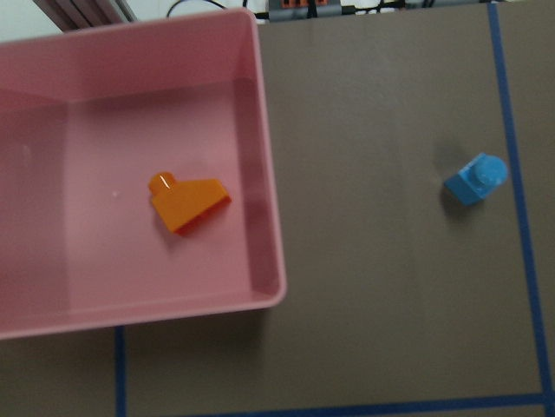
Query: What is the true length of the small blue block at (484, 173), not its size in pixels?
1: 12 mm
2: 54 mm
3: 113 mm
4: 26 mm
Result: 2: 54 mm
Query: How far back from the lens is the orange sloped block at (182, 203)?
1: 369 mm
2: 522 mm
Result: 1: 369 mm
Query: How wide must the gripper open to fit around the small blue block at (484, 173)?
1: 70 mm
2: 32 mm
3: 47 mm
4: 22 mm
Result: 2: 32 mm
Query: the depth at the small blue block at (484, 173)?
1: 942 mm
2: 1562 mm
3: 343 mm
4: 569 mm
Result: 3: 343 mm
